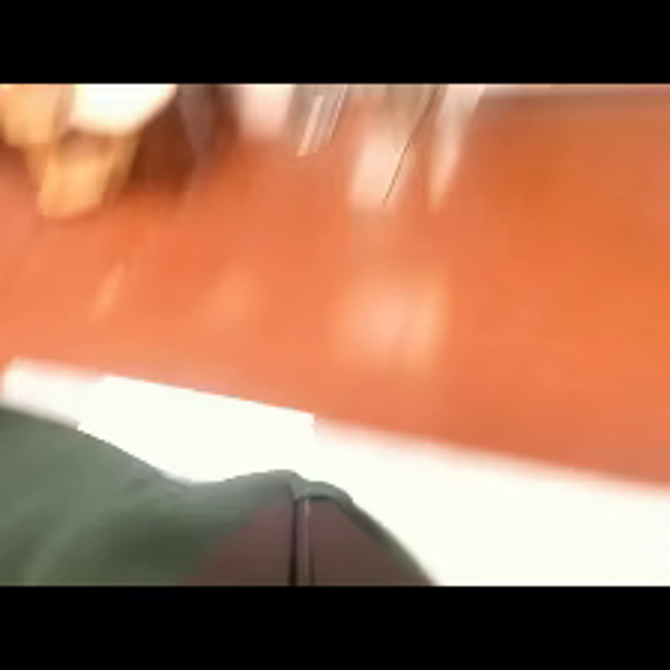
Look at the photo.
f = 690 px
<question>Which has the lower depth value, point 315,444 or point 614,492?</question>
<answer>point 614,492</answer>
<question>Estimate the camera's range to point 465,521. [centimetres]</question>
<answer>71.3 cm</answer>
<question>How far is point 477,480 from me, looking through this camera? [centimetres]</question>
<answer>74.7 cm</answer>
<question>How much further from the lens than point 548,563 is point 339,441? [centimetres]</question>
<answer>15.3 cm</answer>
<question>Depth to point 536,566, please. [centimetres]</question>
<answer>67.3 cm</answer>
